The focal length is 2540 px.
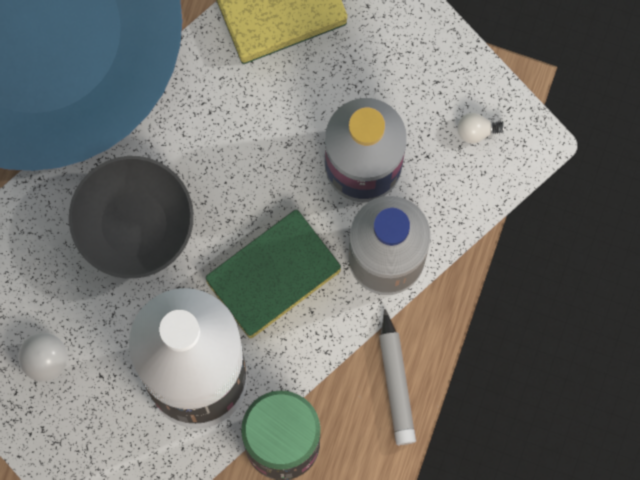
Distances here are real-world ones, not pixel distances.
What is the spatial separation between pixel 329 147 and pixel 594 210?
0.975 m

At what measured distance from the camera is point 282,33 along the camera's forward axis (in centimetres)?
226.3

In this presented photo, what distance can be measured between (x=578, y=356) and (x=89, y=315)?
952 mm

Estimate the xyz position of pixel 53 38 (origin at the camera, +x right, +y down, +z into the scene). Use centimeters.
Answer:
(-24.0, -18.2, 228.6)

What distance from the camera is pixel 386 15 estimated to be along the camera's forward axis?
2295mm

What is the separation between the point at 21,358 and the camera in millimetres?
2205

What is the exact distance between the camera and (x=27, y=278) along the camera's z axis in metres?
2.252

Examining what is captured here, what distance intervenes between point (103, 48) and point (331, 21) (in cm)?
20.7

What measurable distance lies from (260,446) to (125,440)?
0.567 ft

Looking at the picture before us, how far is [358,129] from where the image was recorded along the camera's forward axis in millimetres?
2113

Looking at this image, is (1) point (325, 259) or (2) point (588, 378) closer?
(1) point (325, 259)

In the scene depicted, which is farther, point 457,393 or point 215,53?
point 457,393

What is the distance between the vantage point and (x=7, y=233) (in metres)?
2.259

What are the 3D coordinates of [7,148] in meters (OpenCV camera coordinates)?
(-0.278, -0.081, 2.256)

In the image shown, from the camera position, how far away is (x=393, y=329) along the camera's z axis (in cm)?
223.1

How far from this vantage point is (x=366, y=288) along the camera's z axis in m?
2.247

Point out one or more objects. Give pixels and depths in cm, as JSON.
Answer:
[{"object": "can", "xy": [281, 435], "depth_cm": 210.6}, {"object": "sponge", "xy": [273, 273], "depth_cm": 222.9}]

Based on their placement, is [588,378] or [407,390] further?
[588,378]
